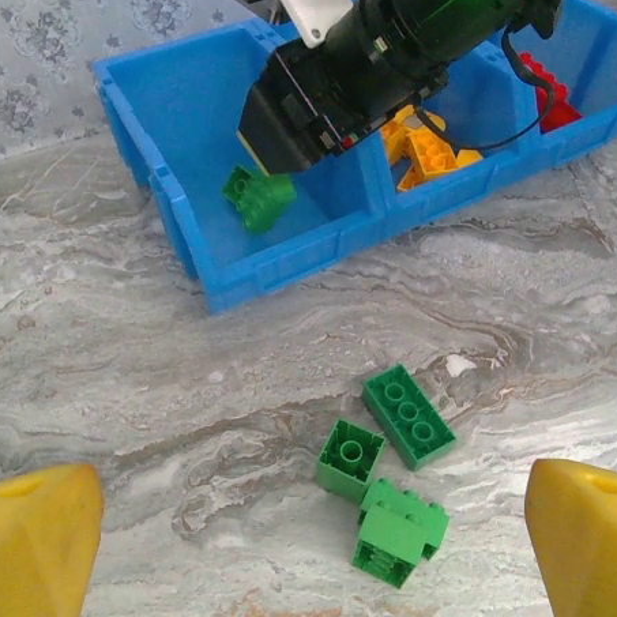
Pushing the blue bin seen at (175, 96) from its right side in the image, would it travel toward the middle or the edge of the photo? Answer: The edge.
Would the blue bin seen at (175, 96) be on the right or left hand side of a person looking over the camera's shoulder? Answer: Left.
